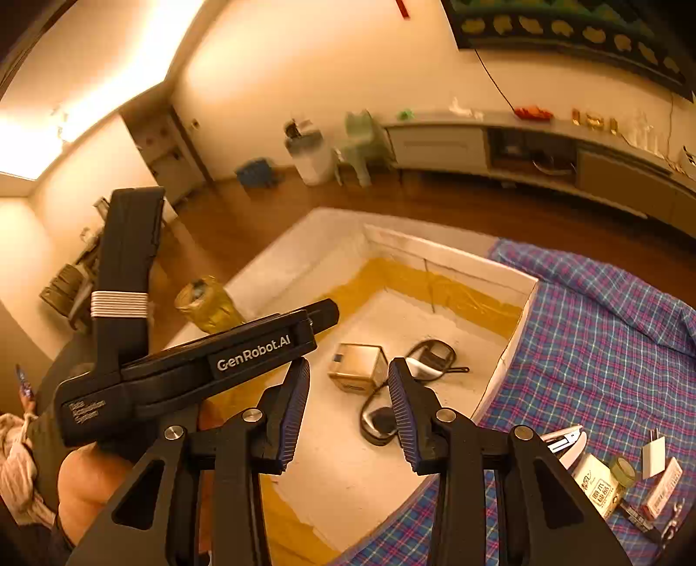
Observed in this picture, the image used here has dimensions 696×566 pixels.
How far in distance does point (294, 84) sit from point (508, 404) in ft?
8.618

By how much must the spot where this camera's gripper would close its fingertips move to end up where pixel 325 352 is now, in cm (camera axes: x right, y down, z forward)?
(-3.2, 4.2, 23.8)

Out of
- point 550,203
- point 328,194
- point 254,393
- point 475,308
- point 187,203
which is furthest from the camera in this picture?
point 187,203

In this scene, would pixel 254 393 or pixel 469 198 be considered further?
pixel 469 198

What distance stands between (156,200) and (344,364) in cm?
24.5

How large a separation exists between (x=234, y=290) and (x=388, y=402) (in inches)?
17.29

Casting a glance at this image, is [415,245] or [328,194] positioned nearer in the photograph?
[415,245]

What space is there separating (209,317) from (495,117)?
1532 millimetres

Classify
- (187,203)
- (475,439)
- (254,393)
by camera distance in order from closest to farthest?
(475,439), (254,393), (187,203)

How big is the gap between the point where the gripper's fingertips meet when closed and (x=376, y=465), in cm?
18.4

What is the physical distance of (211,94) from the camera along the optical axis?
2.489m

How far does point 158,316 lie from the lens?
1717mm

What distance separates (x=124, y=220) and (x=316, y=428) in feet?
0.957

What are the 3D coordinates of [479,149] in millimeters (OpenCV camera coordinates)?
(679, -753, 1111)

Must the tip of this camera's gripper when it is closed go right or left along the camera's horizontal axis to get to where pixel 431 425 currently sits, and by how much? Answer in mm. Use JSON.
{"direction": "right", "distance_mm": 25}

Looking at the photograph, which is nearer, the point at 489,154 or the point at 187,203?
the point at 489,154

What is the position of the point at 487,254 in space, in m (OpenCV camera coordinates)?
(0.228, -0.066, 0.393)

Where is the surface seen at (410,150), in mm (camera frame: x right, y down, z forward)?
(375, -869, 1411)

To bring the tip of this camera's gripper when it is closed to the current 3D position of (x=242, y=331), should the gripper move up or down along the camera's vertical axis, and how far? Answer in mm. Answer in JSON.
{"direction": "up", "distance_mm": 23}

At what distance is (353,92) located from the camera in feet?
5.289

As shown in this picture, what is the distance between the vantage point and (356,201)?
1.759 metres

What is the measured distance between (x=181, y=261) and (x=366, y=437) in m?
2.645

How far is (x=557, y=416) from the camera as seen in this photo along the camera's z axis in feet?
0.653

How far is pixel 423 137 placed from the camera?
128.7cm

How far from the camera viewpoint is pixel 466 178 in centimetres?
152.7

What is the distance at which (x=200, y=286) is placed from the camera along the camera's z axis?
0.406m

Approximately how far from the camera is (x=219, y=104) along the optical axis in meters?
2.577
